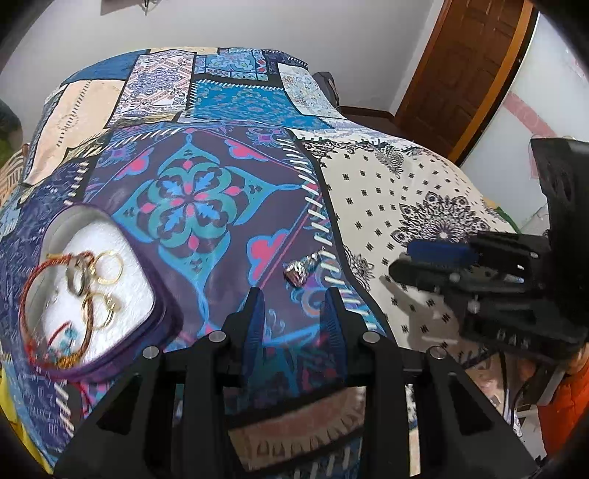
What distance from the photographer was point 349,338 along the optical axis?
3.12 inches

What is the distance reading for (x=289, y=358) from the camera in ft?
0.374

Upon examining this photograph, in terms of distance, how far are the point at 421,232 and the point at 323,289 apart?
0.388 ft

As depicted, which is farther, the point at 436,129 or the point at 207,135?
the point at 436,129

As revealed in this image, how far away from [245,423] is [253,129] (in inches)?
9.44

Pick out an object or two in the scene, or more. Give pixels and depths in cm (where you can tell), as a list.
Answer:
- patchwork bedspread (206, 192): 14.6 cm
- wooden door (459, 74)

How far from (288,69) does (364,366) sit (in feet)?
2.254

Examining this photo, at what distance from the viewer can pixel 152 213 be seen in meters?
0.131

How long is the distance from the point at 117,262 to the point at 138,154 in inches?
4.30

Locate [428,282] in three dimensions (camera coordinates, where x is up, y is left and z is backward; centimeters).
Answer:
(-2.9, -8.4, -12.4)

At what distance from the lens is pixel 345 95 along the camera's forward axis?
154.9cm

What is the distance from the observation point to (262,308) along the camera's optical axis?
4.45 inches

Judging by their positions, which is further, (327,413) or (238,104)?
(238,104)

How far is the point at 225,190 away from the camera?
150 millimetres

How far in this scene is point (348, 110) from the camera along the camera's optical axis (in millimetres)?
1675

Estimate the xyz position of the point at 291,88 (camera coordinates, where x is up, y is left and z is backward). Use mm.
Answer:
(377, 10, -488)

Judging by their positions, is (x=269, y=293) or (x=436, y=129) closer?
(x=269, y=293)

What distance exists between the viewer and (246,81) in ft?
1.461
